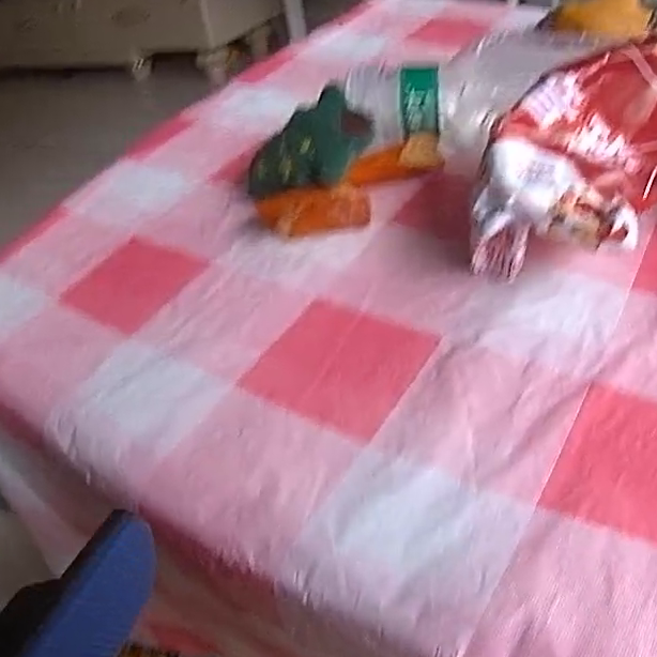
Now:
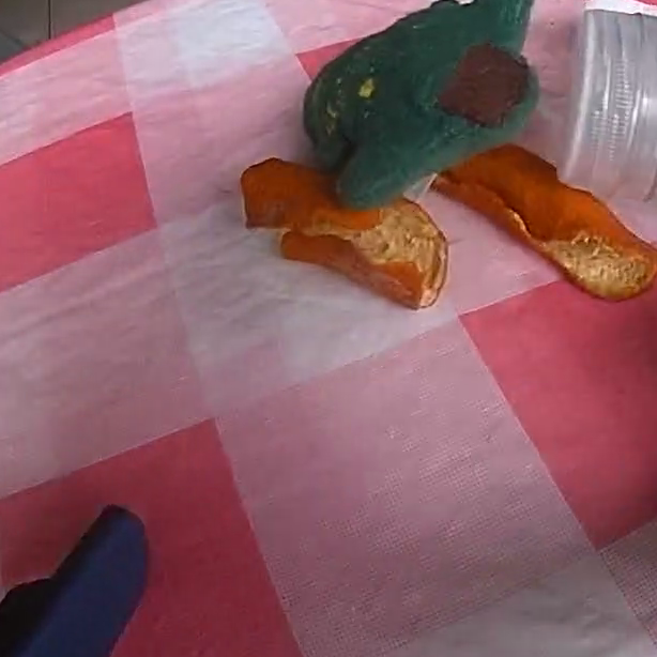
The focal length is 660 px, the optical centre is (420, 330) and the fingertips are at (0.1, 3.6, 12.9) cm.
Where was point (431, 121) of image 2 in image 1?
[341, 143]
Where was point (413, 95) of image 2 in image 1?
[333, 132]
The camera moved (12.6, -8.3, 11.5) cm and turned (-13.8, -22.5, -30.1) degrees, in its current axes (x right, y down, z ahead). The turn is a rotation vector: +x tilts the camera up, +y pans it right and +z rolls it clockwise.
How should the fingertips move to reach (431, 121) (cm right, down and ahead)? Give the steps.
In image 1: (341, 143)
Lens distortion: small
With the camera's turn undone = (341, 143) rotated by (13.8, 22.5, 30.1) degrees = (773, -2)
Parallax in x = 773 - 431 = 342 px
Pixels from centre = 773 - 420 = 353 px
Depth = (focal length · move right - pixels from centre · move ahead) / parallax = (660 · 12.6 - 353 · 11.5) / 342 = (8316 - 4059.5) / 342 = 4256.5 / 342 = 12.4 cm
Right of the camera = (x - centre x) · depth / focal length = (431 - 420) · 12.4 / 660 = 0.2 cm
Down from the camera = (y - centre y) · depth / focal length = (121 - 330) · 12.4 / 660 = -3.9 cm
From the fingertips = (right, down, depth) - fingertips = (0.2, -3.9, 12.4) - (0.1, 3.6, 12.9) = (0.1, -7.5, -0.5) cm
Would closing now pinch that exact spot? no
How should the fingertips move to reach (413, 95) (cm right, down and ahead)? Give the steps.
In image 1: (333, 132)
Lens distortion: small
With the camera's turn undone = (333, 132) rotated by (13.8, 22.5, 30.1) degrees = (772, -18)
Parallax in x = 772 - 413 = 359 px
Pixels from centre = 772 - 420 = 352 px
Depth = (focal length · move right - pixels from centre · move ahead) / parallax = (660 · 12.6 - 352 · 11.5) / 359 = (8316 - 4048) / 359 = 4268 / 359 = 11.9 cm
Right of the camera ≈ -0.1 cm
Down from the camera ≈ -4.4 cm
From the fingertips = (right, down, depth) - fingertips = (-0.1, -4.4, 11.9) - (0.1, 3.6, 12.9) = (-0.2, -8.0, -1.0) cm
Would closing now pinch that exact spot? no
